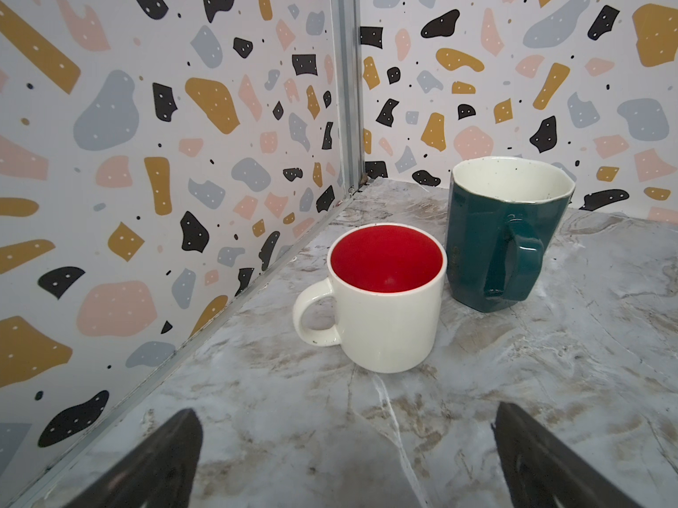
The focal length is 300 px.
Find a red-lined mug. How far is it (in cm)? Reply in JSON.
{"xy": [386, 262], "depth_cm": 25.3}
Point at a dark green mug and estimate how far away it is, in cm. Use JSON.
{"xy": [494, 246], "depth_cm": 21.6}
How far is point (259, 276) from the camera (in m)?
0.408
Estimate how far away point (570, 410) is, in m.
0.200
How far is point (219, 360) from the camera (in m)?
0.249
